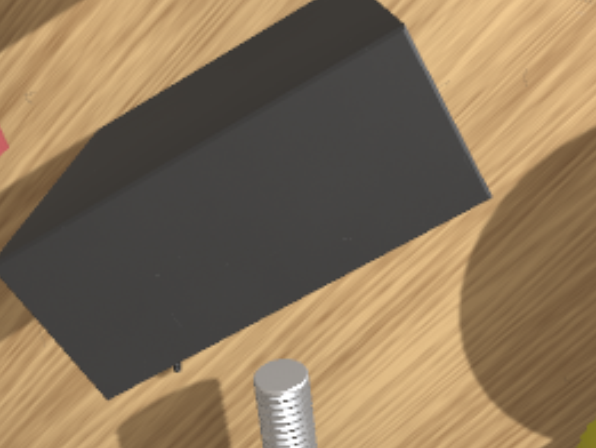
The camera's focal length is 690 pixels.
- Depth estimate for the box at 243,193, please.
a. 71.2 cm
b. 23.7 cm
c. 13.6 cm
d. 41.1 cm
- c.
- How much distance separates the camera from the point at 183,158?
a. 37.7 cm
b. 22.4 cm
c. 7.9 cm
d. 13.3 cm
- d.
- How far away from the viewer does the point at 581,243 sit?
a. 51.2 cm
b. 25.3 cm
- b.
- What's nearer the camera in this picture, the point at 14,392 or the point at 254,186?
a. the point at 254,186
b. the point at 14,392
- a.
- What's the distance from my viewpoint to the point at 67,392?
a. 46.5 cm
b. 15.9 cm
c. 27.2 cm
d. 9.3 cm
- c.
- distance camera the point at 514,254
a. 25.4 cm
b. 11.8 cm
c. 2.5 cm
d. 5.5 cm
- a.
